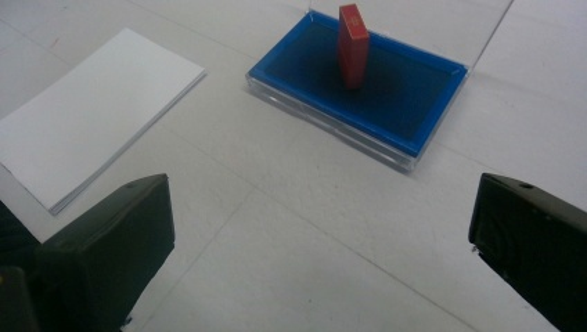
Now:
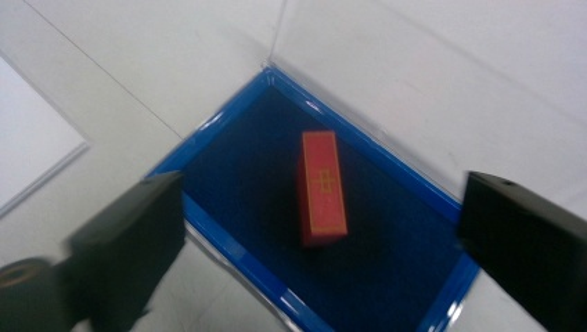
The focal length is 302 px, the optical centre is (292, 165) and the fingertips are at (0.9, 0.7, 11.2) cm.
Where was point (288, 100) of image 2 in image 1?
[325, 27]
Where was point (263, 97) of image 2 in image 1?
[309, 28]
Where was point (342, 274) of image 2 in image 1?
[373, 99]
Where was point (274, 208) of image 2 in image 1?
[325, 75]
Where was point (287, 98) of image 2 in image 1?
[324, 26]
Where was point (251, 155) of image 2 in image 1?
[307, 55]
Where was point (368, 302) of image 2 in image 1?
[392, 109]
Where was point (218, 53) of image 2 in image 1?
[274, 17]
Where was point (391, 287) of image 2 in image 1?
[405, 100]
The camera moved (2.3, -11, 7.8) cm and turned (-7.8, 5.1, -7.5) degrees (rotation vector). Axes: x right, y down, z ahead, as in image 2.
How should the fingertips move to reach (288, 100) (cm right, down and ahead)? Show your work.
In image 1: (325, 27)
Lens distortion: small
Corrected for the turn = (325, 27) rotated by (7.8, -5.1, 7.5) degrees = (321, -20)
Disparity in y = -20 − 100 = -120 px
Pixels from centre = -20 − 165 = -185 px
Depth = (focal length × move down − pixels from centre × move ahead) ÷ disparity = (302 × (-11) − (-185) × 7.8) ÷ (-120) = (-3322 − (-1443)) ÷ (-120) = -1879 ÷ (-120) = 15.7 cm
Right of the camera = (x − centre x) × depth ÷ focal length = (288 − 292) × 15.7 ÷ 302 = -0.2 cm
Down from the camera = (y − centre y) × depth ÷ focal length = (100 − 165) × 15.7 ÷ 302 = -3.4 cm
Offset = (right, down, depth) − fingertips = (-0.2, -3.4, 15.7) − (0.9, 0.7, 11.2) = (-1.1, -4.1, 4.5) cm
Is that point where the fingertips would close? no
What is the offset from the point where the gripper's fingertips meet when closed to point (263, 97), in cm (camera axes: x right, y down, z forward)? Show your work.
In image 1: (309, 28)
Lens distortion: small
Corrected for the turn = (309, 28) rotated by (7.8, -5.1, 7.5) degrees = (304, -22)
Disparity in y = -22 − 97 = -119 px
Pixels from centre = -22 − 165 = -187 px
Depth = (focal length × move down − pixels from centre × move ahead) ÷ disparity = (302 × (-11) − (-187) × 7.8) ÷ (-119) = (-3322 − (-1458.6)) ÷ (-119) = -1863.4 ÷ (-119) = 15.7 cm
Right of the camera = (x − centre x) × depth ÷ focal length = (263 − 292) × 15.7 ÷ 302 = -1.5 cm
Down from the camera = (y − centre y) × depth ÷ focal length = (97 − 165) × 15.7 ÷ 302 = -3.5 cm
Offset = (right, down, depth) − fingertips = (-1.5, -3.5, 15.7) − (0.9, 0.7, 11.2) = (-2.4, -4.2, 4.5) cm
Is that point where the fingertips would close? no
